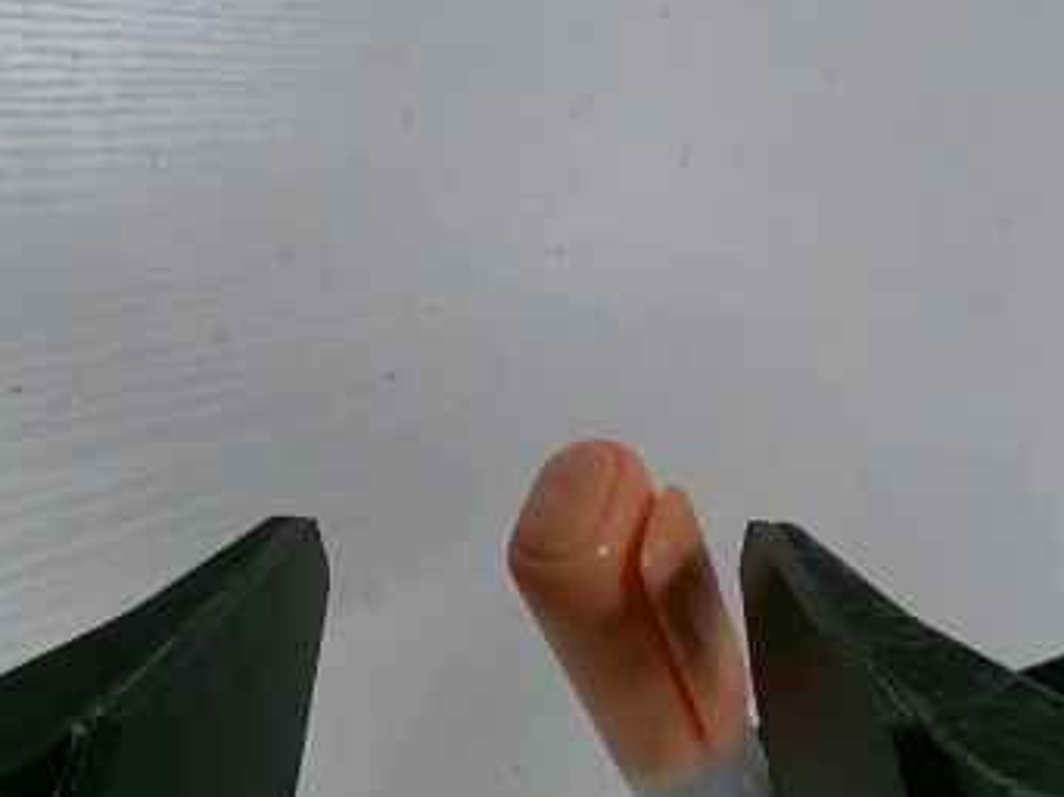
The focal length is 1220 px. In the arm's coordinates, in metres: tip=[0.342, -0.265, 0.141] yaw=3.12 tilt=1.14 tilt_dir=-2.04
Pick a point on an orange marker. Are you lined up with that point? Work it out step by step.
Orange marker: at (608, 549)
Going straight down, the gripper lands at: (530, 542)
Offset right in the image ~ -0.004 m
Offset up in the image ~ 0.000 m
Image right, in the arm's axes = (cos(yaw), sin(yaw)) = (cos(3.12), sin(3.12)) = (-1.000, 0.022)
Image up, in the arm's axes = (-sin(yaw), cos(yaw)) = (-0.022, -1.000)
Move = offset right * image right + offset up * image up = -0.004 * (-1.000, 0.022) + 0.000 * (-0.022, -1.000) = (0.004, 0.000) m
New position = tip + move = (0.342, -0.265) + (0.004, 0.000) = (0.346, -0.265) m
Length of the move = sqrt(0.004**2 + 0.000**2) = 0.004 m
Lined up (within 0.02 m)? 0.004 < 0.02, so yes
